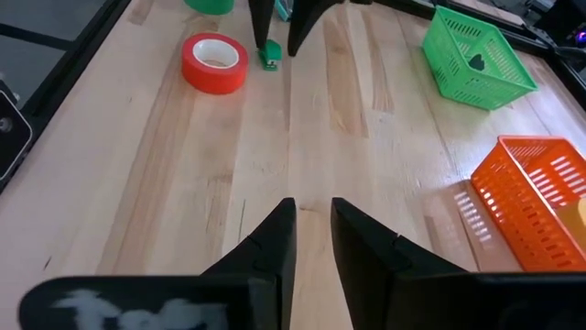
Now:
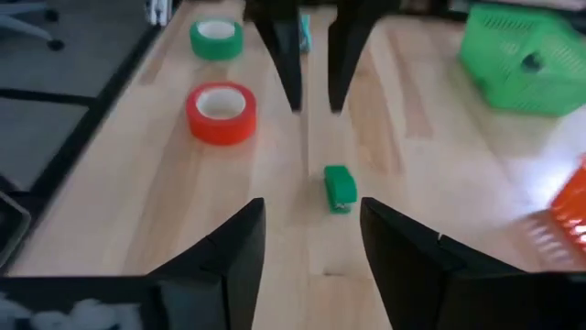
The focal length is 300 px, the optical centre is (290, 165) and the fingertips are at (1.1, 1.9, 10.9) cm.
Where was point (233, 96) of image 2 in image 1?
[228, 49]
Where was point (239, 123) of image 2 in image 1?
[232, 75]
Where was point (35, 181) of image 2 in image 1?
[25, 103]
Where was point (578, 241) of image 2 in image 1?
[486, 203]
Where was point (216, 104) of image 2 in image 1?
[211, 53]
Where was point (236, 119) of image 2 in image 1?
[230, 71]
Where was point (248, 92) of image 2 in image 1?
[242, 48]
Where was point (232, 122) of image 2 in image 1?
[226, 72]
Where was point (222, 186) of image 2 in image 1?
[214, 129]
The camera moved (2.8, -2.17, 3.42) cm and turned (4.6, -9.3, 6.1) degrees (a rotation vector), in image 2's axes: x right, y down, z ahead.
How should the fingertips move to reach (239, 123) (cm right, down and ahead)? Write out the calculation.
Same point in image 1: (232, 75)
Lens distortion: small
With the camera's turn undone = (232, 75) rotated by (-4.6, 9.3, -6.1) degrees = (274, 106)
Parallax in x = 274 - 239 = 35 px
Pixels from centre = 274 - 290 = -16 px
Depth = (focal length * move right - pixels from centre * move ahead) / parallax = (300 * 2.8 - (-16) * 3.42) / 35 = (840 - (-54.72)) / 35 = 894.72 / 35 = 25.6 cm
Right of the camera = (x - centre x) * depth / focal length = (239 - 290) * 25.6 / 300 = -4.4 cm
Down from the camera = (y - centre y) * depth / focal length = (123 - 165) * 25.6 / 300 = -3.6 cm
Offset = (right, down, depth) - fingertips = (-4.4, -3.6, 25.6) - (1.1, 1.9, 10.9) = (-5.5, -5.5, 14.7) cm
Between the fingers? no
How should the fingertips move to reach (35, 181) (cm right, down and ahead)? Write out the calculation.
Same point in image 1: (25, 103)
Lens distortion: small
With the camera's turn undone = (25, 103) rotated by (-4.6, 9.3, -6.1) degrees = (100, 156)
Parallax in x = 100 - 35 = 65 px
Pixels from centre = 100 - 290 = -190 px
Depth = (focal length * move right - pixels from centre * move ahead) / parallax = (300 * 2.8 - (-190) * 3.42) / 65 = (840 - (-649.8)) / 65 = 1489.8 / 65 = 22.9 cm
Right of the camera ≈ -19.7 cm
Down from the camera ≈ 1.2 cm
Offset = (right, down, depth) - fingertips = (-19.7, 1.2, 22.9) - (1.1, 1.9, 10.9) = (-20.8, -0.7, 12.0) cm
Between the fingers? no
